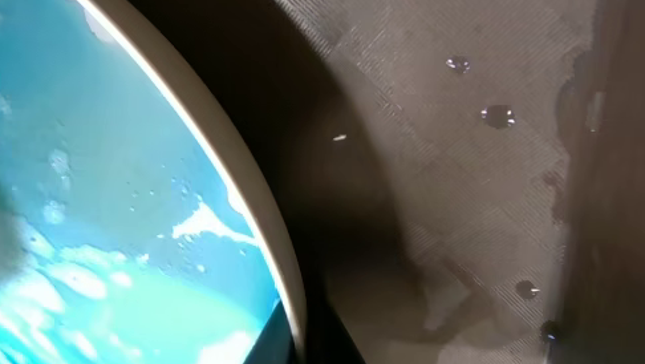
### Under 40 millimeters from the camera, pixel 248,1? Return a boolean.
False

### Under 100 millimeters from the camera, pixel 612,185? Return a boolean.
True

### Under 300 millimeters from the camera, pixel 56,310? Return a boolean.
True

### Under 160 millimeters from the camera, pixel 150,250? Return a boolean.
True

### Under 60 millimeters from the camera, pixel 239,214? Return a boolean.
False

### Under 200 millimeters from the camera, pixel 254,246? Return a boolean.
True

